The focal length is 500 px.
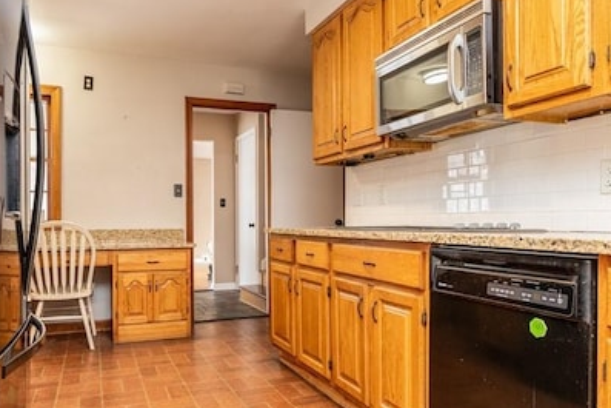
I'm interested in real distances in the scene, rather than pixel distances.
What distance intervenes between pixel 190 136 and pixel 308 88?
1.33m

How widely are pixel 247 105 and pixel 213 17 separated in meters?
1.22

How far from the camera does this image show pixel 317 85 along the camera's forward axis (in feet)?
11.4

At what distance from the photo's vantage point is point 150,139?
14.8 ft

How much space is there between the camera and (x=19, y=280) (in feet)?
4.68

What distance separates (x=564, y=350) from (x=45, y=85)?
4272 millimetres

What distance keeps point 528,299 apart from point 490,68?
96cm

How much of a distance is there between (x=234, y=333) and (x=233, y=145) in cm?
332

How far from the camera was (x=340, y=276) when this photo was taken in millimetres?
2445

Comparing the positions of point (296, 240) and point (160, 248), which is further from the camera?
point (160, 248)

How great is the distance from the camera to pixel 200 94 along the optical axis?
4699 mm

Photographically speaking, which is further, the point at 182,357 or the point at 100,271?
the point at 100,271

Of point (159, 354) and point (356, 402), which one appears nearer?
point (356, 402)

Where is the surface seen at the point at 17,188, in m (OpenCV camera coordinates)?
(-0.83, -0.04, 1.40)

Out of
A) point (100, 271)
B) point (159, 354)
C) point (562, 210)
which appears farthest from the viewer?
point (100, 271)

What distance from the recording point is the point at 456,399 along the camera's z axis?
1.69 m

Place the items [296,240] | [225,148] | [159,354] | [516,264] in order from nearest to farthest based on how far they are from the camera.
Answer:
1. [516,264]
2. [296,240]
3. [159,354]
4. [225,148]

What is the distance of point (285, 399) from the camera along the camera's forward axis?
263 centimetres

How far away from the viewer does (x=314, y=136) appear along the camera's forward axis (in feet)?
11.5

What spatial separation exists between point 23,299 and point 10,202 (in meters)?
0.34

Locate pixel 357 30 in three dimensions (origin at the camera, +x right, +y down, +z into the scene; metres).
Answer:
(0.30, -1.01, 2.97)

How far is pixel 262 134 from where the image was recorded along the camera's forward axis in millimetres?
5640

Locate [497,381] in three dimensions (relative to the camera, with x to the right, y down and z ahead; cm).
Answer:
(57, 53, 152)
